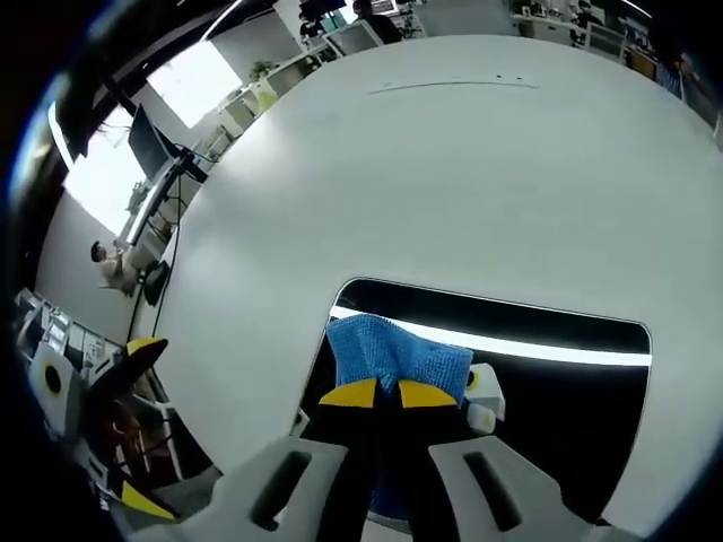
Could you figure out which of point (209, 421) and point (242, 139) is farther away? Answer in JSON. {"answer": "point (242, 139)"}
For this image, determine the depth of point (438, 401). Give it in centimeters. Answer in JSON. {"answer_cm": 8.4}
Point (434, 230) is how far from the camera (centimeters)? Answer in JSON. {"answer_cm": 17.4}
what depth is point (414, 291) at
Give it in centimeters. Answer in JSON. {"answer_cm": 15.4}
